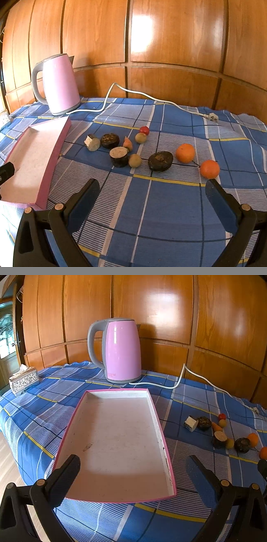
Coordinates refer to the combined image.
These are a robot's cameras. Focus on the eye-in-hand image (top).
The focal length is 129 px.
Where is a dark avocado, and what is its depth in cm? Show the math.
Location: (161, 161)
Endpoints: (147, 161), (172, 161)
Size in pixels = 172 - 147 = 25 px
Actual size: about 4.6 cm
Distance = focal length * actual size / size in pixels = 129 * 4.6 / 25 = 23.7 cm
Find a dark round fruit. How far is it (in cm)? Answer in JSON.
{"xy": [110, 140], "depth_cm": 27.5}
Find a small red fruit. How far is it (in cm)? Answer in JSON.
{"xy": [144, 130], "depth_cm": 32.0}
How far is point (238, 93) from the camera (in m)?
0.440
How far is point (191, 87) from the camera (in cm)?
47.4
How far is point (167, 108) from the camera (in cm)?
43.0
